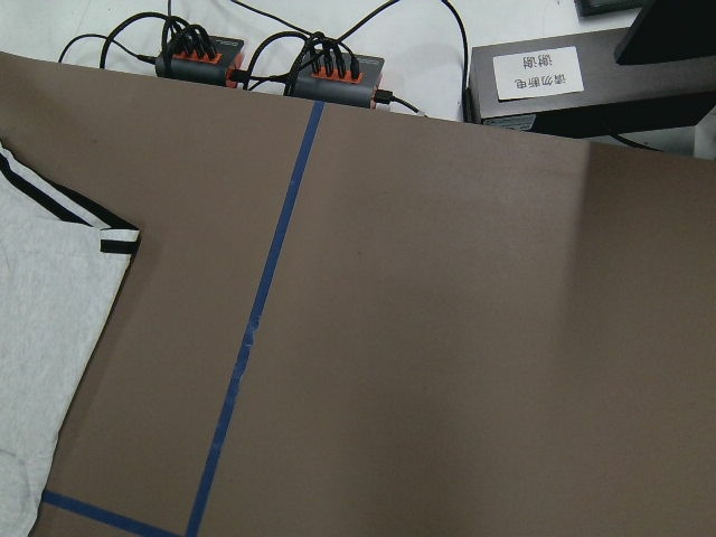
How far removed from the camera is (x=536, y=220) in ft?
1.43

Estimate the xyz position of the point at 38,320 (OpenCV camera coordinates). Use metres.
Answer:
(-0.298, 0.050, 0.480)

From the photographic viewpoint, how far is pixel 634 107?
497 millimetres

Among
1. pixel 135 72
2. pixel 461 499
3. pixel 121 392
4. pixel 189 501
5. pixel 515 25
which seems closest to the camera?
pixel 461 499

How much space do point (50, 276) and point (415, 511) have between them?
39.1cm

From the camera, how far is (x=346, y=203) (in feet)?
1.52

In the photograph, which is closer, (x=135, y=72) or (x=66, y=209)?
(x=66, y=209)

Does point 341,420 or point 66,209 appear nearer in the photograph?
point 341,420

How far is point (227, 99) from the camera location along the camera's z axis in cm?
50.5

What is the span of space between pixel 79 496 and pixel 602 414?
431 mm

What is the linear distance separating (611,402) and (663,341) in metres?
0.06

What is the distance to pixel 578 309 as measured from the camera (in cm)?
41.5

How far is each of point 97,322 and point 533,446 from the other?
382mm

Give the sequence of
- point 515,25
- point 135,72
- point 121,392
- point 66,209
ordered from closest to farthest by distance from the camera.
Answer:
point 121,392, point 66,209, point 515,25, point 135,72

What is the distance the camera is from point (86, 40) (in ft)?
2.21

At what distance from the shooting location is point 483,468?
39.7cm

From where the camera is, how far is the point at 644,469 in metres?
0.38

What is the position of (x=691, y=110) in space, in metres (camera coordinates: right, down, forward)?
(0.326, -0.154, 0.506)

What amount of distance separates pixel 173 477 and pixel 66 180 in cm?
30.5

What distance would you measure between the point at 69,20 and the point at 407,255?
59.2 centimetres

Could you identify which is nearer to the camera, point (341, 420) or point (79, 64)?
point (341, 420)

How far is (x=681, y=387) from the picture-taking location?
1.286ft

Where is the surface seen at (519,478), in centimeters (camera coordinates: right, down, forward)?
(12.2, 16.0, 39.2)
